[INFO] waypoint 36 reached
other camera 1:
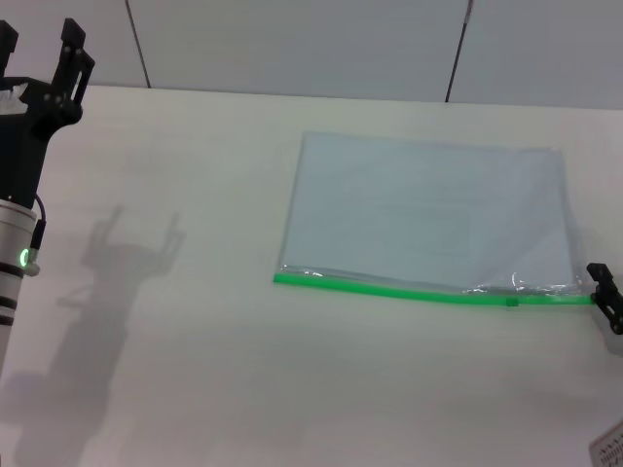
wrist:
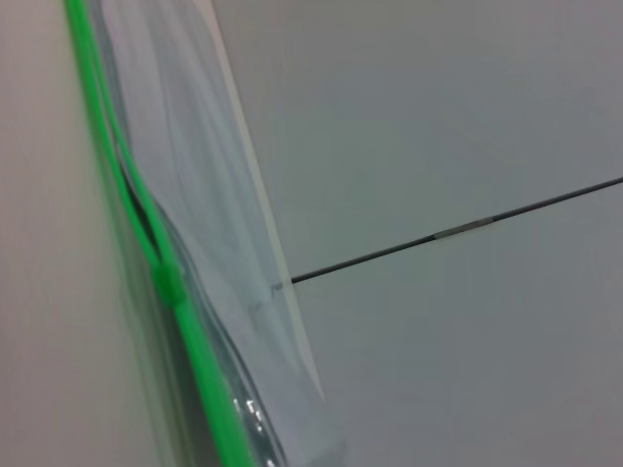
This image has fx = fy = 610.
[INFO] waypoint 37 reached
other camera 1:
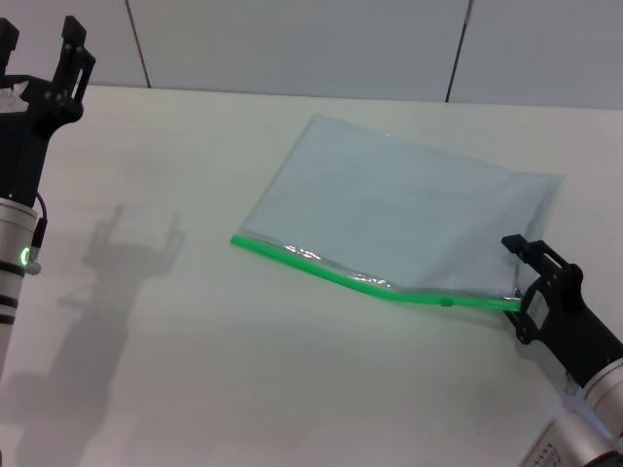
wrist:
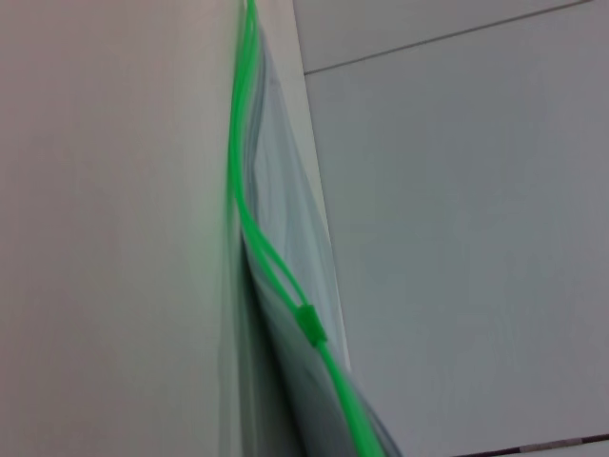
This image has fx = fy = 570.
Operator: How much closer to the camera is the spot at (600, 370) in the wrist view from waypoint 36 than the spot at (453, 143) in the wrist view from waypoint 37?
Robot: 12.9 cm
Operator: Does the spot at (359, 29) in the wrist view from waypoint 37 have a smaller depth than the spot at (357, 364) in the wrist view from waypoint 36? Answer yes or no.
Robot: No
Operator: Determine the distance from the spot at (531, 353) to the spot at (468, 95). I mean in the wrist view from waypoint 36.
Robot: ~19.5 cm
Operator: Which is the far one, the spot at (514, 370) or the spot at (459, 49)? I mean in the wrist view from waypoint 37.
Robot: The spot at (459, 49)
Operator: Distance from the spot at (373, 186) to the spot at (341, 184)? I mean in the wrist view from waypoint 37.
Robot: ~3.1 cm
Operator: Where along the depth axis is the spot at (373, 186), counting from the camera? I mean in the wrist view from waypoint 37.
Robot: ~54.2 cm
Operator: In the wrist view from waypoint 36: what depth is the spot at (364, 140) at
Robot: ~47.2 cm
